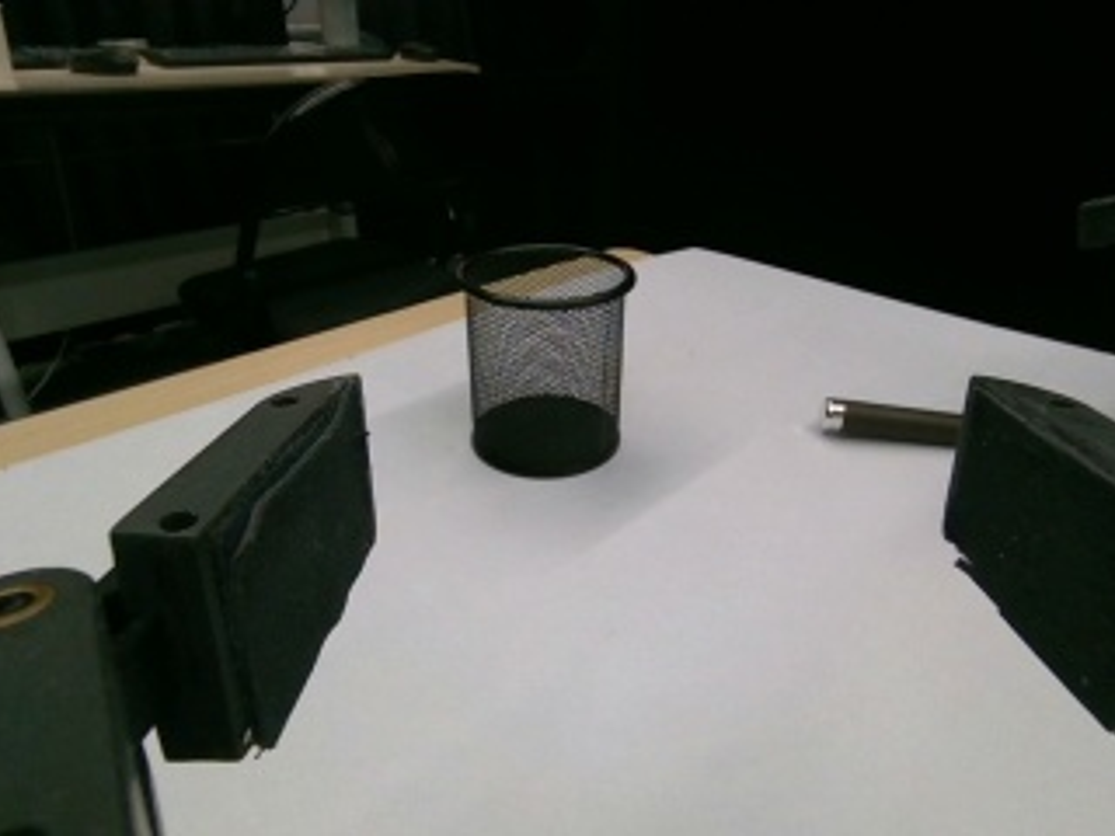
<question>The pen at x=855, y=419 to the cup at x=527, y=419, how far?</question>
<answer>18.9 centimeters</answer>
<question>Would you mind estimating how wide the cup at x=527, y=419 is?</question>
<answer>7.5 centimeters</answer>
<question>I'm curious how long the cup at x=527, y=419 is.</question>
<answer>12.6 centimeters</answer>
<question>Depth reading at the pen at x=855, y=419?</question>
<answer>43.4 centimeters</answer>
